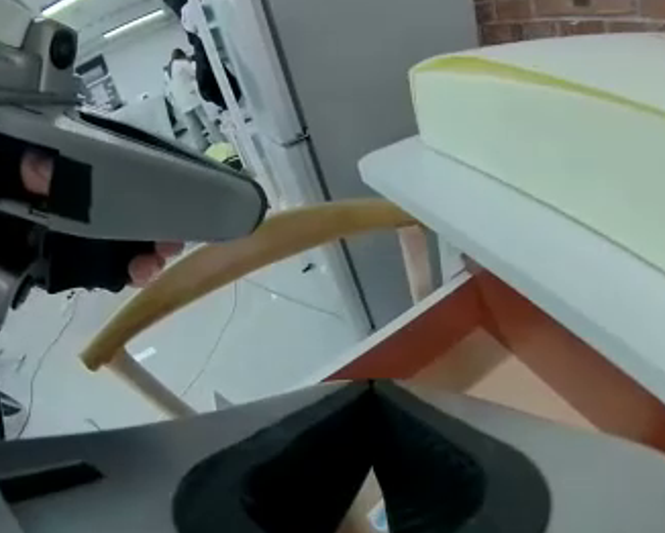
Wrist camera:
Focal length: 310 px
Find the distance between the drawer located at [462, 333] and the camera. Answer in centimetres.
35.8 centimetres
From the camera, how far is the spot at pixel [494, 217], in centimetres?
14.3 centimetres
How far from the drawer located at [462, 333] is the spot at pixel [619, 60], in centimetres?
32.3 centimetres
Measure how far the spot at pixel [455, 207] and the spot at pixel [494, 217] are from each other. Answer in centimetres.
2.4 centimetres
